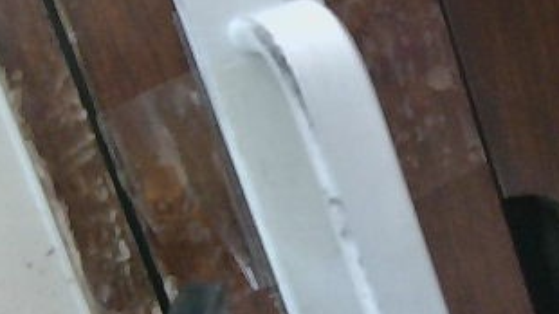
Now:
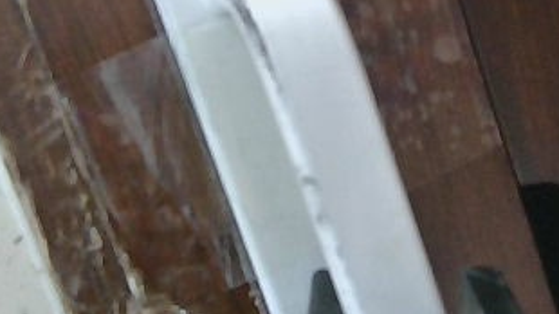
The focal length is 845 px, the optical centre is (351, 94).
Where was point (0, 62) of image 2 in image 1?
[39, 89]
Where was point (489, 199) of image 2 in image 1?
[477, 210]
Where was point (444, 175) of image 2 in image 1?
[436, 189]
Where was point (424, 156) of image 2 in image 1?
[419, 171]
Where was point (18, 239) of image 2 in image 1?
[51, 251]
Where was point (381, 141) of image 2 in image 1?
[390, 161]
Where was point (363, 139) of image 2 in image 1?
[374, 160]
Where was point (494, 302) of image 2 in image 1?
on the gripper
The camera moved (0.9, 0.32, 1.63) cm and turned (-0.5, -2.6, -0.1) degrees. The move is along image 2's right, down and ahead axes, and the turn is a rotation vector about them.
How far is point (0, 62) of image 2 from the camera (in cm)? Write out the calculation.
Match in image 1: (39, 89)
Lens distortion: small
With the camera's turn undone = (39, 89) rotated by (0.5, 2.6, 0.1) degrees = (82, 81)
Shift in x = 82 - 0 = 82 px
Pixels from centre = 82 - 351 = -269 px
Depth = (focal length * move right - pixels from centre * move ahead) / shift = (845 * 0.9 - (-269) * 1.63) / 82 = (760.5 - (-438.47)) / 82 = 1198.97 / 82 = 14.6 cm
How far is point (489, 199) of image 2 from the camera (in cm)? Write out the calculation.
Match in image 1: (477, 210)
Lens distortion: small
With the camera's turn undone = (477, 210) rotated by (0.5, 2.6, 0.1) degrees = (516, 204)
Shift in x = 516 - 489 = 27 px
Pixels from centre = 516 - 351 = 165 px
Depth = (focal length * move right - pixels from centre * move ahead) / shift = (845 * 0.9 - 165 * 1.63) / 27 = (760.5 - 268.95) / 27 = 491.55 / 27 = 18.2 cm
